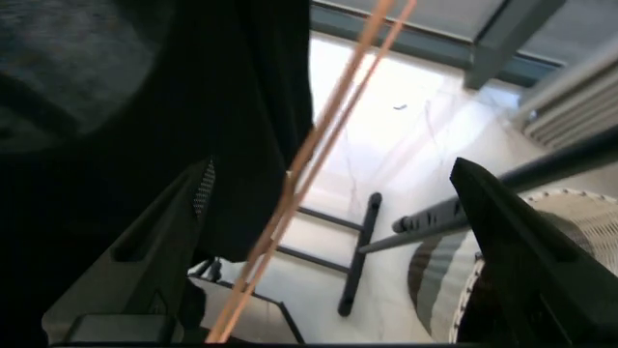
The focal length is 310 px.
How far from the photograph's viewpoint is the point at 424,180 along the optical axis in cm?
120.4

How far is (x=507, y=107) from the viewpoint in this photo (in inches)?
50.89

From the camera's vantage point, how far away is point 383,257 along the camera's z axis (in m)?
1.081

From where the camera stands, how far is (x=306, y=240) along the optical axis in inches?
41.94

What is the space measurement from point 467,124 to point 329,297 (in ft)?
2.867

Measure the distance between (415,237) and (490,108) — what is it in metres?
1.044

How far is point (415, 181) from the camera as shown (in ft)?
3.943

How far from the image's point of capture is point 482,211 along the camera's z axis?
0.606 ft

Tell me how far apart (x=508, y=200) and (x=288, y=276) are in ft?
3.062

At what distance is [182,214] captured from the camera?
17.7 cm

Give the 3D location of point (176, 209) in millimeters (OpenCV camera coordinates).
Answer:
(-73, 19, 171)

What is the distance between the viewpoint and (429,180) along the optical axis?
3.951 feet

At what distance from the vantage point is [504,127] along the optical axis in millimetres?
1273

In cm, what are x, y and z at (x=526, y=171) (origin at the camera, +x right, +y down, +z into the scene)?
(18.1, -0.3, 25.7)

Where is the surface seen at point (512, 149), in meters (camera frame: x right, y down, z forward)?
(0.819, -0.105, 1.251)
